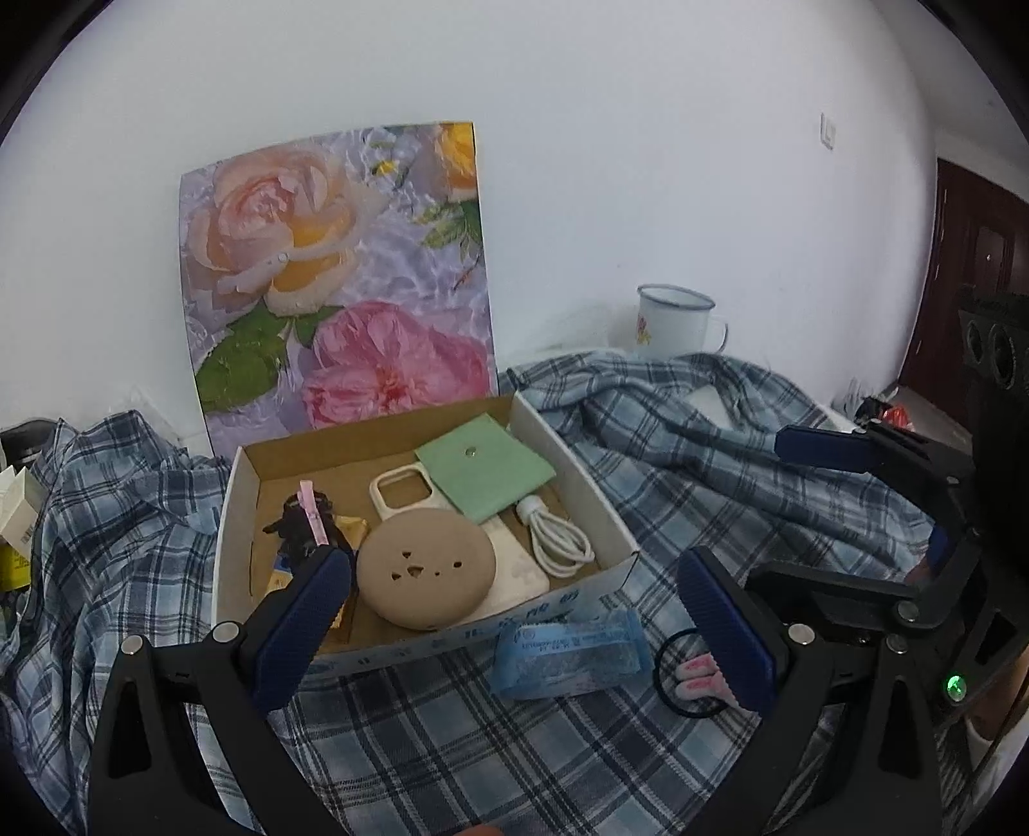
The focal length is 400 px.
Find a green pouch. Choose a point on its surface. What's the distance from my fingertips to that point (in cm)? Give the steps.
Where the fingertips would meet: at (513, 536), depth ≈ 13.1 cm
Green pouch: at (480, 465), depth ≈ 28.4 cm
Forward = object depth - fingertip depth = 28.4 - 13.1 = 15.3 cm
Right of the fingertips ≈ -2.4 cm
Down from the fingertips ≈ -1.2 cm
Straight-line distance = √(forward² + right² + down²) = √(15.3² + (-2.4)² + (-1.2)²) = 15.5 cm
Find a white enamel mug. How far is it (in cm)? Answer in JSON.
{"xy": [673, 318], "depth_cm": 44.3}
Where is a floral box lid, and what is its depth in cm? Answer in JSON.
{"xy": [334, 265], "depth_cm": 30.4}
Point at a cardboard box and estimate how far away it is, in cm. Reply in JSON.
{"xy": [341, 460], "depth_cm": 30.4}
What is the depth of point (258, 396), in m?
0.309
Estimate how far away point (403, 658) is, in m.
0.179
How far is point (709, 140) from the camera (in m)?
0.464
